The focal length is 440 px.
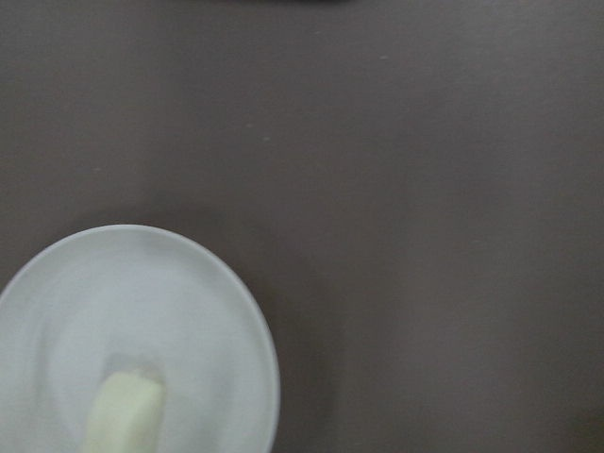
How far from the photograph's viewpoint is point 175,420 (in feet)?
0.949

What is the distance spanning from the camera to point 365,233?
0.277 m

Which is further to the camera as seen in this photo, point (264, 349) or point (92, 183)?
point (92, 183)

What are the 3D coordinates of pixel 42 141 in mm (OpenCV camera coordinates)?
(-187, -60, 313)

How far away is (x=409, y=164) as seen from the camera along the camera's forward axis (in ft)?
0.911

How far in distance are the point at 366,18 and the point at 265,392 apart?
252 millimetres

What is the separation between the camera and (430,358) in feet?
0.884

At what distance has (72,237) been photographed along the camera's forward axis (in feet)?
0.966

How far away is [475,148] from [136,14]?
248 millimetres

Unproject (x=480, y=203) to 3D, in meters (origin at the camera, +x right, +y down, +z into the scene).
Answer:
(0.110, -0.014, 0.271)

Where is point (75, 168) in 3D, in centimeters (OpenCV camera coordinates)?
(-16.2, -4.0, 30.9)

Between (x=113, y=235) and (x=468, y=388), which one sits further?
(x=113, y=235)

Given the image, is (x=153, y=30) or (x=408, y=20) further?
(x=153, y=30)

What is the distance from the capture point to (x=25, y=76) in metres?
0.316

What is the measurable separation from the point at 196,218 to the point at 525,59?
233mm

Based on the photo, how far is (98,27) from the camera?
1.016 ft

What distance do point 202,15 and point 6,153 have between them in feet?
0.571

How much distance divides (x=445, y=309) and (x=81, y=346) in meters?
0.245

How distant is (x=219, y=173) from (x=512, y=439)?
250 mm

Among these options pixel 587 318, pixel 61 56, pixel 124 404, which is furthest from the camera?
pixel 61 56

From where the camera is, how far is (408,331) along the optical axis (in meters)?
0.272

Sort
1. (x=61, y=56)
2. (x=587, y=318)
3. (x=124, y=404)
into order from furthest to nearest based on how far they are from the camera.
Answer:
(x=61, y=56), (x=124, y=404), (x=587, y=318)

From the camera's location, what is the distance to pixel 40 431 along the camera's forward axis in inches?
11.88
